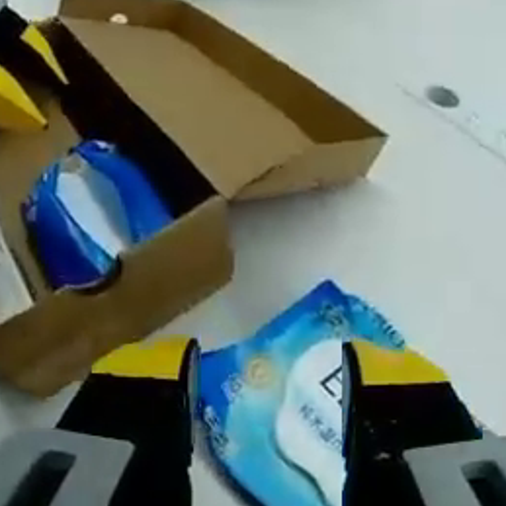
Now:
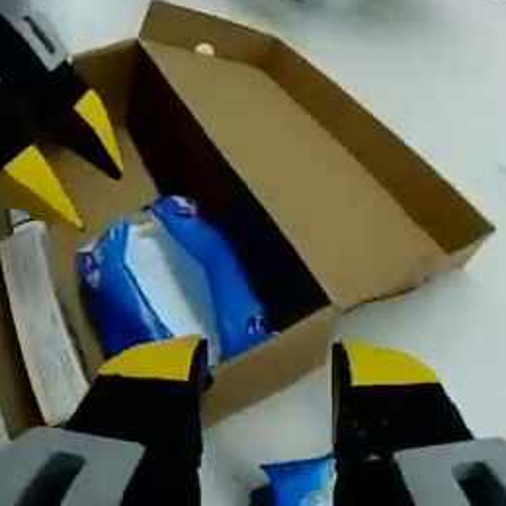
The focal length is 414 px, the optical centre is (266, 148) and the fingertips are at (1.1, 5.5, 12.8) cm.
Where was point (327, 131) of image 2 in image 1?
[231, 75]
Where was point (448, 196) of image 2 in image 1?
[337, 110]
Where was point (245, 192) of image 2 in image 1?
[153, 128]
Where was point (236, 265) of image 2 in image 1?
[149, 187]
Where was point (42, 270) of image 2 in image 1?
out of view
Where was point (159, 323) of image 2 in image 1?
[85, 236]
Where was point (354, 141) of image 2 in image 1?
[252, 77]
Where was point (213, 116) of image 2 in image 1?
[126, 71]
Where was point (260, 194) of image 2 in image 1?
[167, 128]
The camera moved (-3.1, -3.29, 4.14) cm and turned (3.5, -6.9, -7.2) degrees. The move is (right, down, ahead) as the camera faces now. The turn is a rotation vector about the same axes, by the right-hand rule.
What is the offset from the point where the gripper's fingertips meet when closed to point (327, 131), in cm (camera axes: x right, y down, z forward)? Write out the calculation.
In image 1: (231, 75)
Lens distortion: small
Without the rotation = (231, 75) rotated by (-3.5, 6.9, 7.2) degrees = (289, 100)
Parallax in x = 289 - 327 = -38 px
Pixels from centre = 289 - 266 = 23 px
Depth = (focal length * move right - pixels from centre * move ahead) / parallax = (414 * (-3.1) - 23 * 4.14) / (-38) = (-1283.4 - 95.22) / (-38) = -1378.62 / (-38) = 36.3 cm
Right of the camera = (x - centre x) * depth / focal length = (327 - 266) * 36.3 / 414 = 5.3 cm
Down from the camera = (y - centre y) * depth / focal length = (131 - 148) * 36.3 / 414 = -1.5 cm
Offset = (right, down, depth) - fingertips = (5.3, -1.5, 36.3) - (1.1, 5.5, 12.8) = (4.2, -7.0, 23.5) cm
Between the fingers? no
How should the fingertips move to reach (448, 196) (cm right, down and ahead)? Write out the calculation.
In image 1: (337, 110)
Lens distortion: too large to triangulate
Depth by eye: about 28.3 cm
Right of the camera: about 13.4 cm
Down from the camera: about 3.5 cm
Offset = (right, down, depth) - fingertips = (13.4, 3.5, 28.3) - (1.1, 5.5, 12.8) = (12.3, -2.0, 15.5) cm
Between the fingers? no
